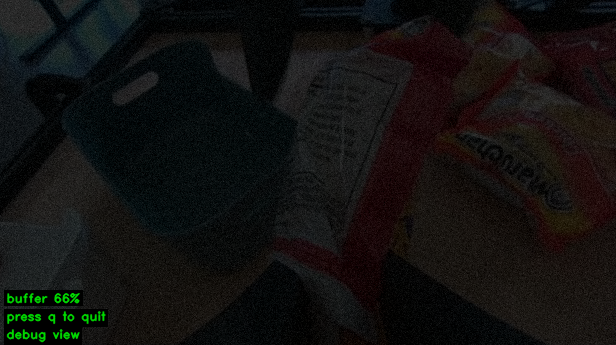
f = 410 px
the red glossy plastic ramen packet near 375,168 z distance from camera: 0.095 m
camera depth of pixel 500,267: 0.279 m
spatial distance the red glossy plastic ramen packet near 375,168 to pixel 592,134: 0.265 m
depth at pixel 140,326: 0.287 m
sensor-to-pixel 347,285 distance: 0.089 m
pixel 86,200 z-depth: 0.381 m
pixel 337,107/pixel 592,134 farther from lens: Pixel 592,134
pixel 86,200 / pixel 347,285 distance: 0.366 m
